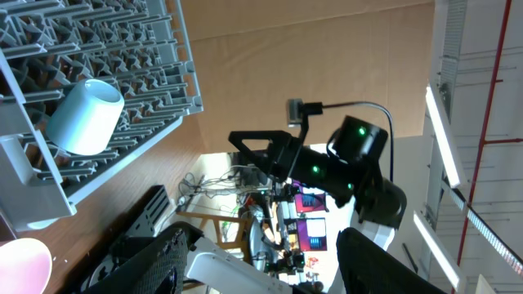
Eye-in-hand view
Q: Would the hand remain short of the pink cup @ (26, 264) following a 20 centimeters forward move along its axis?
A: No
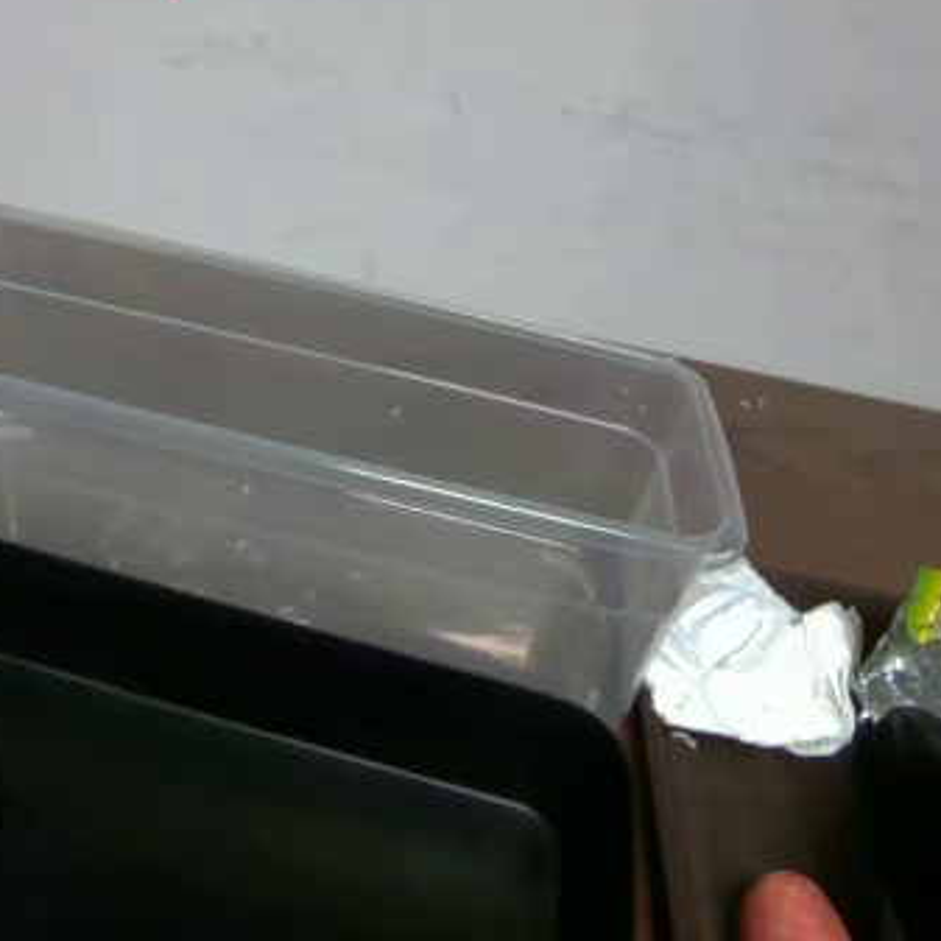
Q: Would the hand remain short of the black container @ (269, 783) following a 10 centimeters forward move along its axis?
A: Yes
